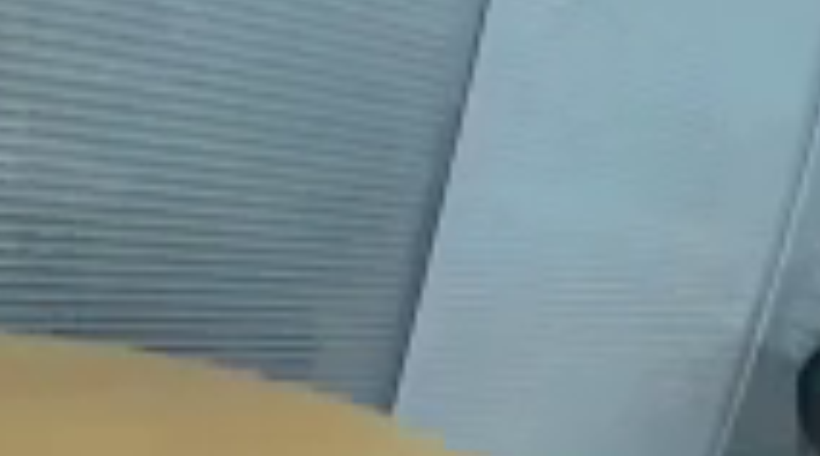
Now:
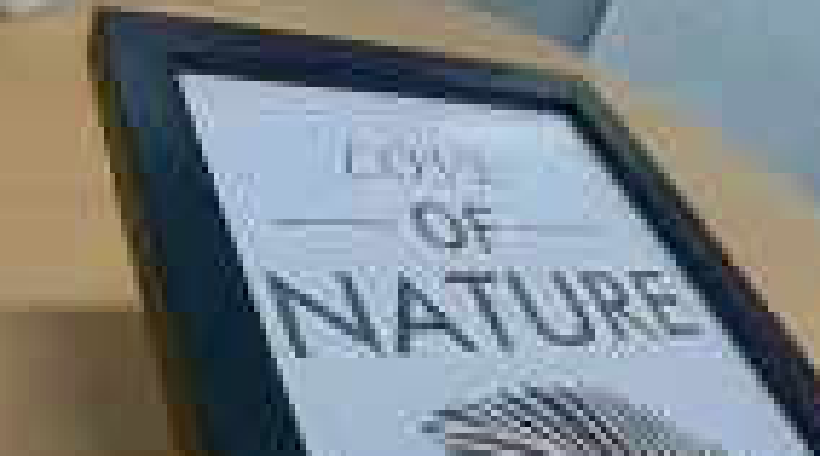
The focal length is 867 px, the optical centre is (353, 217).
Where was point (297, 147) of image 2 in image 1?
out of view
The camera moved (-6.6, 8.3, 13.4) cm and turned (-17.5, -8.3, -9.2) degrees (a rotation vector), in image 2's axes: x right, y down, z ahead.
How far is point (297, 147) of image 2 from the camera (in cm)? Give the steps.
Same point in image 1: out of view, so can't triangulate
Estimated depth ≈ 17.5 cm
